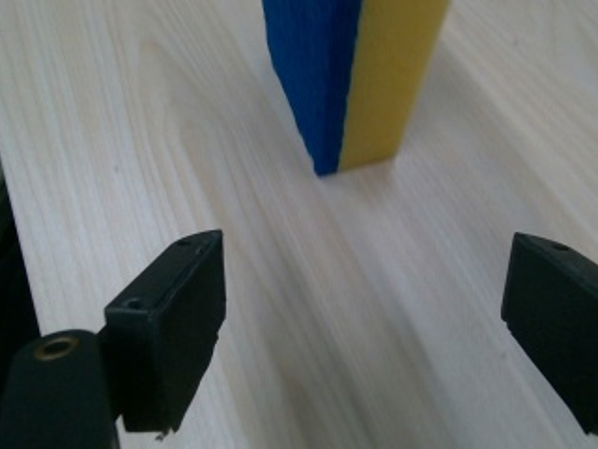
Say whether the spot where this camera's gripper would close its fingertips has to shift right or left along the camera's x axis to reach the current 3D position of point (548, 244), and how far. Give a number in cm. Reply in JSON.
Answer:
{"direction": "right", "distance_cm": 3.7}

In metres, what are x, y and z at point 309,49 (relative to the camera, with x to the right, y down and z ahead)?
(0.003, -0.052, 0.121)

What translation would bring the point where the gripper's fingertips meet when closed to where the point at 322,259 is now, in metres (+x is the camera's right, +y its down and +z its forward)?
(-0.007, 0.006, 0.035)

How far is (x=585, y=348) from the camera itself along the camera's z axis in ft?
0.22

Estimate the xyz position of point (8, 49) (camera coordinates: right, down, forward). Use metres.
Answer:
(-0.130, -0.078, 0.189)

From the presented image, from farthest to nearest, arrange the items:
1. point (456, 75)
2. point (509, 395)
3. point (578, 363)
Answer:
point (456, 75), point (509, 395), point (578, 363)

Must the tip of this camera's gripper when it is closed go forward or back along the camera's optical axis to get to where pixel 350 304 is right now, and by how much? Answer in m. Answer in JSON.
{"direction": "forward", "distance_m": 0.029}

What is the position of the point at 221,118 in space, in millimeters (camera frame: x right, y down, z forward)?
(-32, -44, 172)

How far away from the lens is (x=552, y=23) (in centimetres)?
18.6

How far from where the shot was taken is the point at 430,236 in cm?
14.8

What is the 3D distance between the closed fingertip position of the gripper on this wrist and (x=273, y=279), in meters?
0.04

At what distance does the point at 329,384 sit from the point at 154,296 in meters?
0.08

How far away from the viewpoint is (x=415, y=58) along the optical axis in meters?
0.11

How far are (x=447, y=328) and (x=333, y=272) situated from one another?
0.04 metres

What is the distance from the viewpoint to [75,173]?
164 mm

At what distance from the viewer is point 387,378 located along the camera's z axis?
0.13 metres

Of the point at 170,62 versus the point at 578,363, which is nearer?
the point at 578,363

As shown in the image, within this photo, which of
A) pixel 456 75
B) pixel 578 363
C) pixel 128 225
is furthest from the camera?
pixel 456 75

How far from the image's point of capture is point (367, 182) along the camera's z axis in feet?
0.52

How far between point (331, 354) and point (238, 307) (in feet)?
0.12

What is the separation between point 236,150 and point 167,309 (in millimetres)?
107

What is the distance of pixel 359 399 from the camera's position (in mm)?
129

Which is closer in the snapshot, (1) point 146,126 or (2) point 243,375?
(2) point 243,375

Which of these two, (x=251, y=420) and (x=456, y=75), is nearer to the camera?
(x=251, y=420)

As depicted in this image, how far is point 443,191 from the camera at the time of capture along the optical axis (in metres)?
0.15

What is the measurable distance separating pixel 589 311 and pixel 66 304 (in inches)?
6.00

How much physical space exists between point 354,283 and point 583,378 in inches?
3.18
